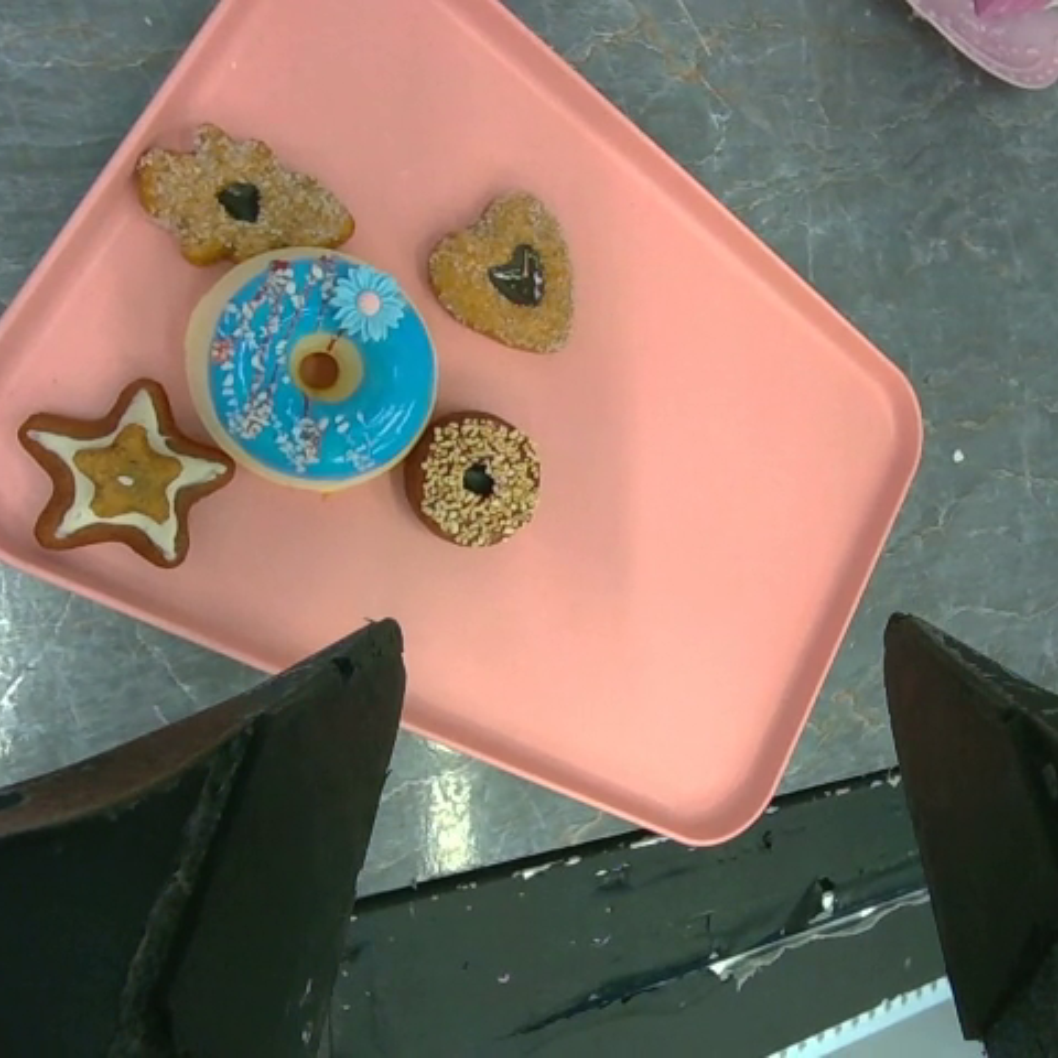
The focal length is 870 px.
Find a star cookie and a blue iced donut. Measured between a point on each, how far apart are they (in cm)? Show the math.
Star cookie: at (126, 474), depth ≈ 23.0 cm
Blue iced donut: at (314, 369), depth ≈ 24.0 cm
Difference across the image ≈ 5.6 cm
Depth difference = 24.0 - 23.0 = 1.0 cm
Total distance = √(difference across the image² + depth difference²) = √(5.6² + 1.0²) = 5.7 cm
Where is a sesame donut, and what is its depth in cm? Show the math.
Location: (474, 468)
Edge pixels: (404, 478), (538, 478)
Size in pixels = 538 - 404 = 134 px
Real size ≈ 4.3 cm
Distance from the camera = focal length · real size / size in pixels = 870 · 4.3 / 134 = 27.9 cm
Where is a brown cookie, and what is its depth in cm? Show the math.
Location: (225, 197)
Edge pixels: (142, 204), (313, 179)
Size in pixels = √((313 - 142)² + (204 - 179)²) = 173 px
Real size ≈ 4.6 cm
Distance from the camera = focal length · real size / size in pixels = 870 · 4.6 / 173 = 23.1 cm
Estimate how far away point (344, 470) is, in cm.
24.8
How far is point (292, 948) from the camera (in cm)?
10.5
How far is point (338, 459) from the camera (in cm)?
24.5
